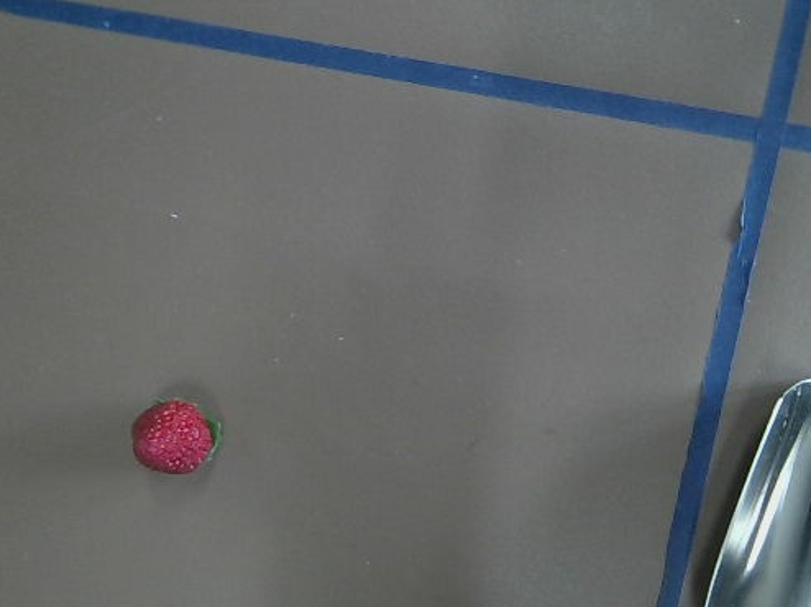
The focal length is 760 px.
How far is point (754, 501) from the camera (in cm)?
30.1
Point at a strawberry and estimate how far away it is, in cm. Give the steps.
Pixel: (173, 433)
Opposite edges: (133, 436), (219, 436)
Size in the image = 219 - 133 = 86 px
Actual size ≈ 3.5 cm
Distance = focal length * actual size / size in the image = 760 * 3.5 / 86 = 30.9 cm
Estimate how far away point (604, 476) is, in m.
0.318
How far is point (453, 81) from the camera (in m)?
0.319
